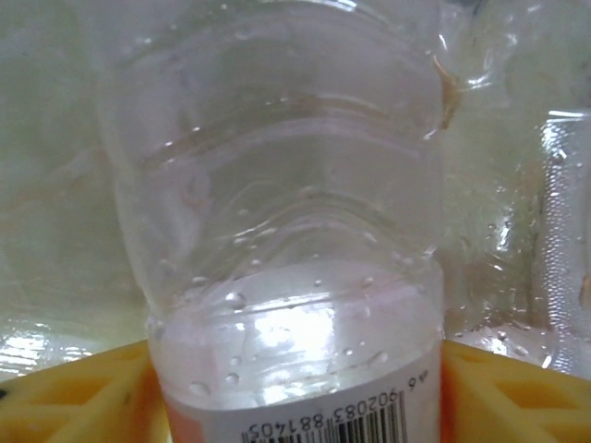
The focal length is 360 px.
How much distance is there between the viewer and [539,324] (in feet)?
0.503

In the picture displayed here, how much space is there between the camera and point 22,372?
102mm

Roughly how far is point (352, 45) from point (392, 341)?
8.8 centimetres

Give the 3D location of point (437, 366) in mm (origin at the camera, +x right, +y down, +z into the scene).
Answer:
(29, 30, 74)

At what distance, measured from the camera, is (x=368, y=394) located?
6.2 cm

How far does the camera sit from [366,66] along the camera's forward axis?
113 mm

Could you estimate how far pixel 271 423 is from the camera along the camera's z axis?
0.191 feet

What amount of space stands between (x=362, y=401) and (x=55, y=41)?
0.358 ft

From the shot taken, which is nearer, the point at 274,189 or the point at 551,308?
the point at 274,189

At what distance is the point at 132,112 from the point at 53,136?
0.021 metres

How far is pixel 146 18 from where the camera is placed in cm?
9.5

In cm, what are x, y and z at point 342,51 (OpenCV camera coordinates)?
(1.4, -5.2, 11.1)

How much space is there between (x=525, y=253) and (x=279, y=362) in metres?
0.126

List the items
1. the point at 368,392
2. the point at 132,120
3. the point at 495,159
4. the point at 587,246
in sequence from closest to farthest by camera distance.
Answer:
the point at 368,392 < the point at 132,120 < the point at 495,159 < the point at 587,246

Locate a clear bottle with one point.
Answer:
(287, 232)

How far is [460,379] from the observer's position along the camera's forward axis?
7.2 centimetres

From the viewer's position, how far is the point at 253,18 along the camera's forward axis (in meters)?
0.102

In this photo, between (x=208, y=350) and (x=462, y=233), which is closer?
(x=208, y=350)
